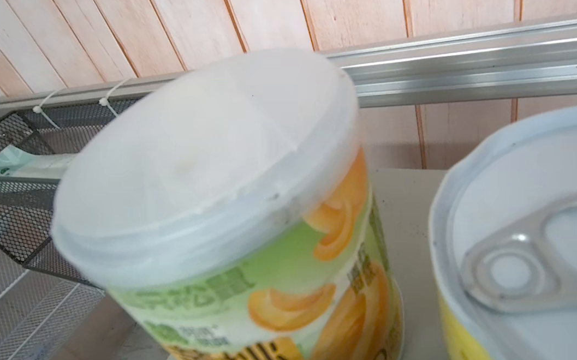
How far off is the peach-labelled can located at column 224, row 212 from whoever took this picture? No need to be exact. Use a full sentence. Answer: The depth of the peach-labelled can located at column 224, row 212 is 6 cm.
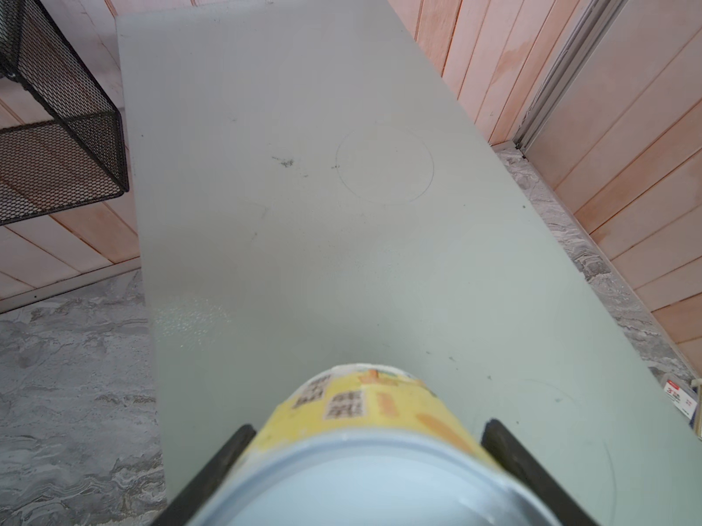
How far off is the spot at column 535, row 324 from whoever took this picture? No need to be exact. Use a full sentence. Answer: The depth of the spot at column 535, row 324 is 14 cm.
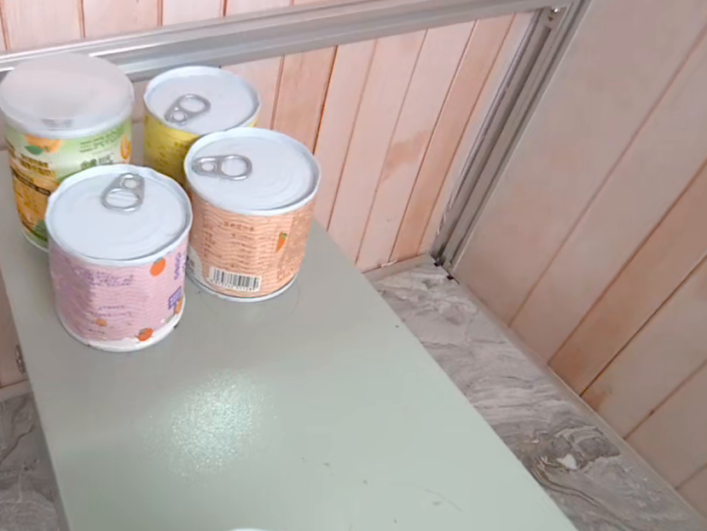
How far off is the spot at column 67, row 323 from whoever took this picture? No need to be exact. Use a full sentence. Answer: The depth of the spot at column 67, row 323 is 28 cm.
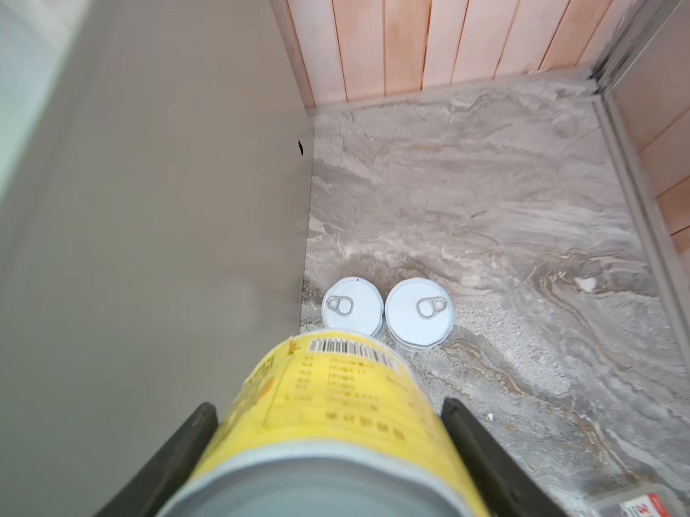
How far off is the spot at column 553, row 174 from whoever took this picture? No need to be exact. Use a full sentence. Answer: The depth of the spot at column 553, row 174 is 43 cm.
